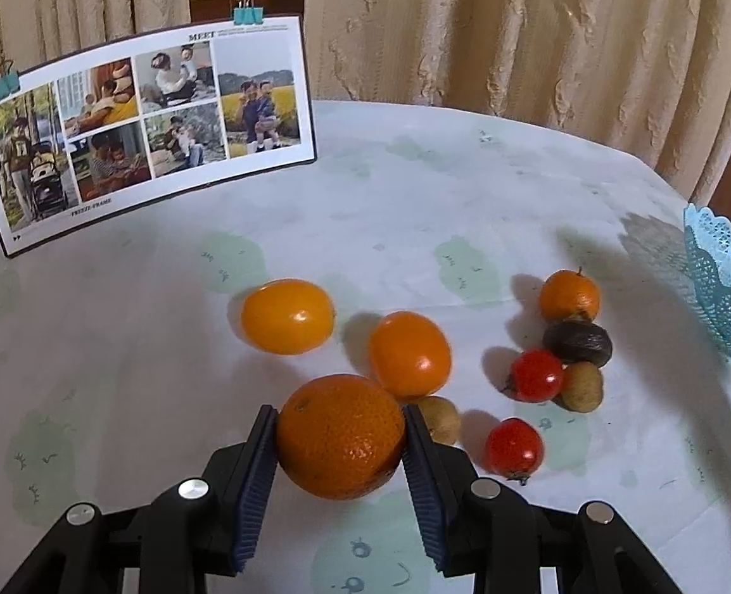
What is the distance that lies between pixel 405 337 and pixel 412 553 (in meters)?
0.092

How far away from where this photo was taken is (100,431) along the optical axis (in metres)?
0.144

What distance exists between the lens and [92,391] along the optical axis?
0.157 m

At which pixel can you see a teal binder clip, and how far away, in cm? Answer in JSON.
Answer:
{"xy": [247, 15], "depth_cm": 25.2}

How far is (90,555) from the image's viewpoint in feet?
0.151

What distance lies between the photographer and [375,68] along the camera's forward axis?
582mm

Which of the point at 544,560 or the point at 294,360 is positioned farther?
the point at 294,360

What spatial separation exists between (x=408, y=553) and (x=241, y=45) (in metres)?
0.358

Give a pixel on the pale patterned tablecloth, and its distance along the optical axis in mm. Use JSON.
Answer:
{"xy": [89, 341], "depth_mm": 178}

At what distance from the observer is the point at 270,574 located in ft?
0.377

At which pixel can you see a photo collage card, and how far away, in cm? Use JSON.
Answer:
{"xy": [143, 135], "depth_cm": 25.3}

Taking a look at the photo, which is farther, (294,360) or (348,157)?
(348,157)

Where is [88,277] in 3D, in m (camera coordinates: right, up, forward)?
(-0.183, 0.015, 0.213)

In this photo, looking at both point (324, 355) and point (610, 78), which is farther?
point (610, 78)

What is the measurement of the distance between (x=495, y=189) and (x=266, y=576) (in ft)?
1.136

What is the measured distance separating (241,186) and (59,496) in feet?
0.860

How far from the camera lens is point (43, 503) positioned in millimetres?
111

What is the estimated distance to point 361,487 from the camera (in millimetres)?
97

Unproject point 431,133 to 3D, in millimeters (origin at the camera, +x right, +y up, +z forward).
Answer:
(77, 188, 417)

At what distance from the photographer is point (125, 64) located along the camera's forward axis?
21.9 centimetres
